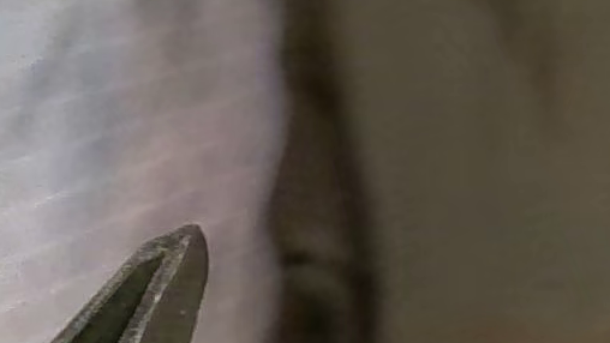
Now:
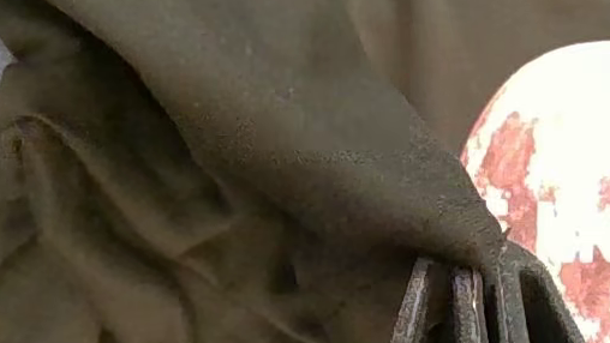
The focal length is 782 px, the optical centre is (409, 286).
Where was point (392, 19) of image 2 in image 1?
out of view
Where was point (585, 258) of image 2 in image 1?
out of view
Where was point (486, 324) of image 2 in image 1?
on the gripper
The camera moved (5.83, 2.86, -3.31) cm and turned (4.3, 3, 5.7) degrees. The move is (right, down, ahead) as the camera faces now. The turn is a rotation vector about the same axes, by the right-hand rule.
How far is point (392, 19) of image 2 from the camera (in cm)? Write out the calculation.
In image 1: out of view, so can't triangulate
Depth ≈ 22.5 cm
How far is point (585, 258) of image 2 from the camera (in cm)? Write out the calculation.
In image 1: out of view, so can't triangulate
Depth ≈ 26.4 cm
